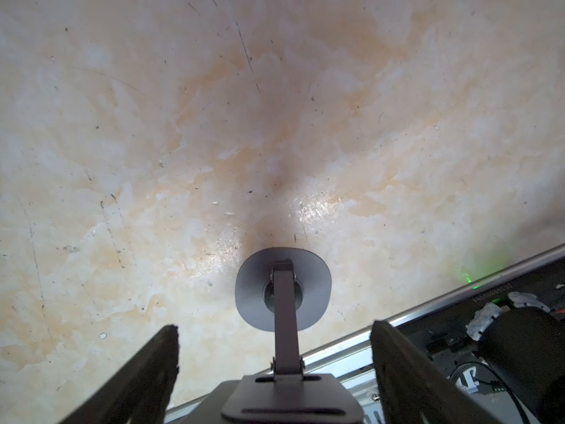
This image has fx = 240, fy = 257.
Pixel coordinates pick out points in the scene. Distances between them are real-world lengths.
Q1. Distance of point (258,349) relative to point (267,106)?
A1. 8.0 inches

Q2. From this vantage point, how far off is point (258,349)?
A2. 9.0 inches

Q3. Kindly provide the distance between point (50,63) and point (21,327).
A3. 8.2 inches

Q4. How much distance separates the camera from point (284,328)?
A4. 6.2 inches

